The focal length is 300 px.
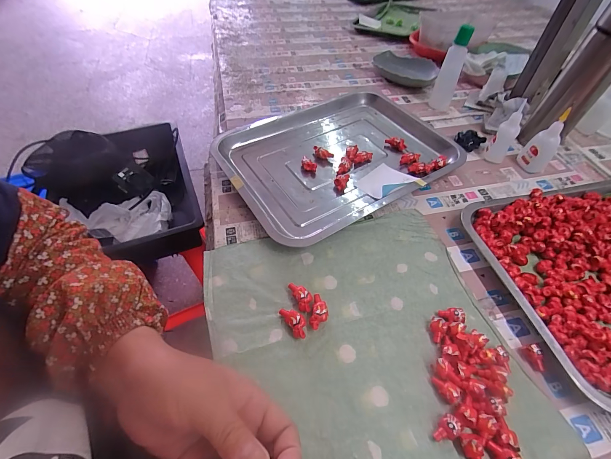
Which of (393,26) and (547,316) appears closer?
(547,316)

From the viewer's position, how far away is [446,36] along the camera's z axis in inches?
27.10

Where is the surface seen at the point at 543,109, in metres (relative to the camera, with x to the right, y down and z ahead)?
(0.381, -0.191, 0.482)

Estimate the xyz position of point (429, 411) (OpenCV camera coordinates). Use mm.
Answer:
(113, 167, 276)

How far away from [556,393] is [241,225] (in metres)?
0.384

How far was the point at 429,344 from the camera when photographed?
1.034 ft

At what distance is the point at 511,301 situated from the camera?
1.130 ft

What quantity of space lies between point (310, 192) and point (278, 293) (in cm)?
17.0

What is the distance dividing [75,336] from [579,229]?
1.808 feet

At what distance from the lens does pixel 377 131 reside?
0.545 m

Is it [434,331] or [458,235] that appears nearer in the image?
[434,331]

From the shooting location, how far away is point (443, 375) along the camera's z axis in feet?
0.941

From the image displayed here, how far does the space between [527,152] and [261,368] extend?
1.640ft

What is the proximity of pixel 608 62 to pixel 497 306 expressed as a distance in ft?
1.184

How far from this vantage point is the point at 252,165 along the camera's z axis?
48.2cm

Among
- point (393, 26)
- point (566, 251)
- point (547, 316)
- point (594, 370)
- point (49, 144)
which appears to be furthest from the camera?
point (393, 26)

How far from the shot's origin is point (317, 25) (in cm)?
94.0

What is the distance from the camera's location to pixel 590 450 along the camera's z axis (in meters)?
0.260

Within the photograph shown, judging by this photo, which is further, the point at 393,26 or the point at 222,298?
the point at 393,26

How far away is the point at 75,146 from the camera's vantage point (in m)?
0.781

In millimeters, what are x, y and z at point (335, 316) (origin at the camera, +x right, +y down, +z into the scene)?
(33, 95, 331)

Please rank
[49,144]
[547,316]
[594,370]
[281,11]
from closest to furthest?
[594,370]
[547,316]
[49,144]
[281,11]

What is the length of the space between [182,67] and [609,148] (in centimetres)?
275.1
